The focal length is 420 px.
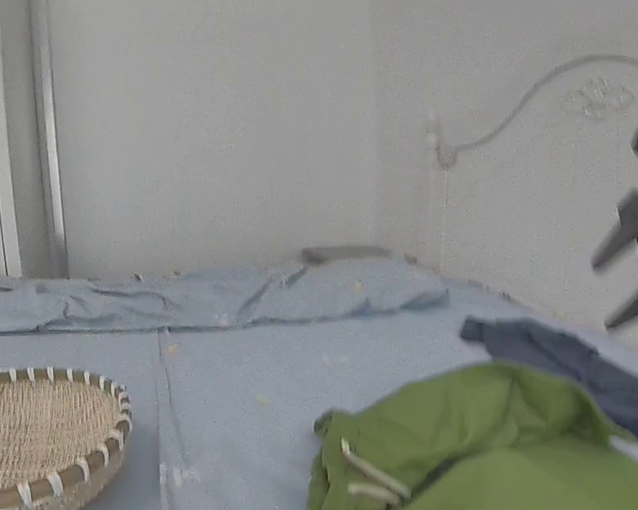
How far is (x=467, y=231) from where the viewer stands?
156.1 cm

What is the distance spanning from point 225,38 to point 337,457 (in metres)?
1.932

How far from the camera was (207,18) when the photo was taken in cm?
181.7

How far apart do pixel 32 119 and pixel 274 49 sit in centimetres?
114.4

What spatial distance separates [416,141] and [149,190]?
116.6cm

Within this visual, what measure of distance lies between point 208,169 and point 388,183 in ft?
2.783

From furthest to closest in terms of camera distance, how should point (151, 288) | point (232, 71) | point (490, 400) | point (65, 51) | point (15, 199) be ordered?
point (232, 71) → point (65, 51) → point (15, 199) → point (151, 288) → point (490, 400)

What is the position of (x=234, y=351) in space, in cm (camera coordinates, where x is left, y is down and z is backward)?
(14.9, 17.7, -76.5)

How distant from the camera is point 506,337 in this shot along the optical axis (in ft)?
2.968

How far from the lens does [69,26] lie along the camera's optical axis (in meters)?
1.562

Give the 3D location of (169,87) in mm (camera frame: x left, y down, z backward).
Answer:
(614, -772, -1789)

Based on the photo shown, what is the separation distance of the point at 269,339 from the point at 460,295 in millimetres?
691

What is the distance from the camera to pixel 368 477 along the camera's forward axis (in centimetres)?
38.3

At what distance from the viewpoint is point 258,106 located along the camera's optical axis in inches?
77.25

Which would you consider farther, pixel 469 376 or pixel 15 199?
pixel 15 199

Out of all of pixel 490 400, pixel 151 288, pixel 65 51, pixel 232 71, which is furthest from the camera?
pixel 232 71

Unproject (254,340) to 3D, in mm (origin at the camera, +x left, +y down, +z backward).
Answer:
(123, 169, -839)

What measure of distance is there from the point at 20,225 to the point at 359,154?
5.229 ft

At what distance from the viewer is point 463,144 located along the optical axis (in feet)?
5.100

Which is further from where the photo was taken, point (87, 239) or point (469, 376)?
point (87, 239)

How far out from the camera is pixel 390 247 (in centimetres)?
216.6

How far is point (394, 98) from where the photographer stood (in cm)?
199.6

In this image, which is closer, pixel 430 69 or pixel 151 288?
pixel 151 288
